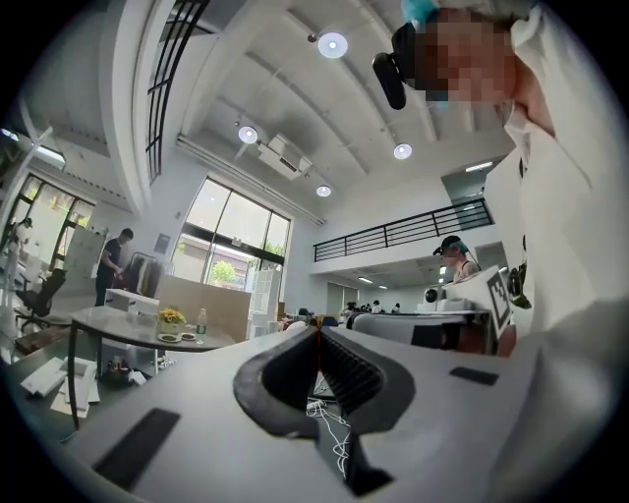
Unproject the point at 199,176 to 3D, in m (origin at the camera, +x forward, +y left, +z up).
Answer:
(3.497, 3.549, 2.303)

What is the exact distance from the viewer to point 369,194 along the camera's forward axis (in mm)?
5364

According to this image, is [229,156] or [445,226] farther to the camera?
[229,156]

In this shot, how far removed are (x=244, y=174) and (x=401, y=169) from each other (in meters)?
5.593

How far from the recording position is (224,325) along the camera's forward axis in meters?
1.410

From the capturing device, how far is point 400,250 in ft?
12.796

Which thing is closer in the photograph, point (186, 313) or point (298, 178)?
point (186, 313)

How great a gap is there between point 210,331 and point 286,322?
10.800 feet

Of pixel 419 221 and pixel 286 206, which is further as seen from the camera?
pixel 286 206

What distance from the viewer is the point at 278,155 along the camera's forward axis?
13.197 ft

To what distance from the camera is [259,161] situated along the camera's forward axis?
16.107 feet

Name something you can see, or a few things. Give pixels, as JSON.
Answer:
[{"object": "table", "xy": [118, 322]}]

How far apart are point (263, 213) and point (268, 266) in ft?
6.691

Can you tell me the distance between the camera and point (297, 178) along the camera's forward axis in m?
5.690

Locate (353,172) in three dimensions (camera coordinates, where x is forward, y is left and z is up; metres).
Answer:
(5.450, -1.492, 3.224)

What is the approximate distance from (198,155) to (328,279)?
6.752 meters

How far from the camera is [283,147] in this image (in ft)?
12.519

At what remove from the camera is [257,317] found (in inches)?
134.74
